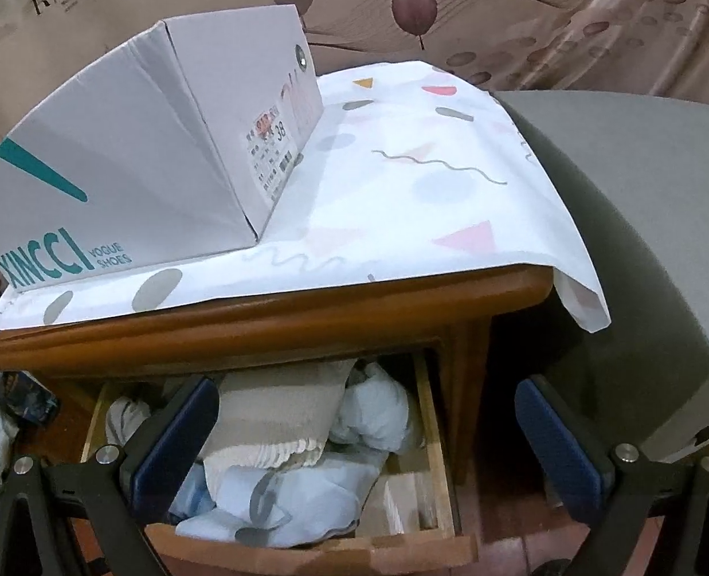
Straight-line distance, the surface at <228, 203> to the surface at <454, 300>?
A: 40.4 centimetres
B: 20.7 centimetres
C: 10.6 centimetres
C
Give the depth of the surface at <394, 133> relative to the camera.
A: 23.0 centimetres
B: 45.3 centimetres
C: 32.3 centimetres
A
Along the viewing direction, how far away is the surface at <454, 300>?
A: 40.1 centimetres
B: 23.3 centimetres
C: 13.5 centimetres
C
